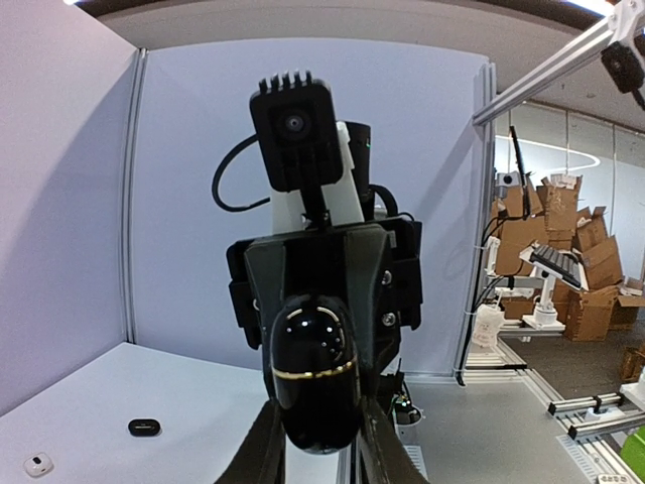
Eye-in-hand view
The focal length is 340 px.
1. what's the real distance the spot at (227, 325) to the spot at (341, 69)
roughly 0.786 m
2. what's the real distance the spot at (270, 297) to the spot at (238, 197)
roughly 0.817 m
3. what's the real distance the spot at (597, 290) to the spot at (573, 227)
roughly 0.825 m
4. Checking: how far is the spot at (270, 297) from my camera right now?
Roughly 0.134 m from the viewpoint.
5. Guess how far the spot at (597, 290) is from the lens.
Approximately 3.029 m.
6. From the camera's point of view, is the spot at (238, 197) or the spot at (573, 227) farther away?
The spot at (573, 227), by depth.
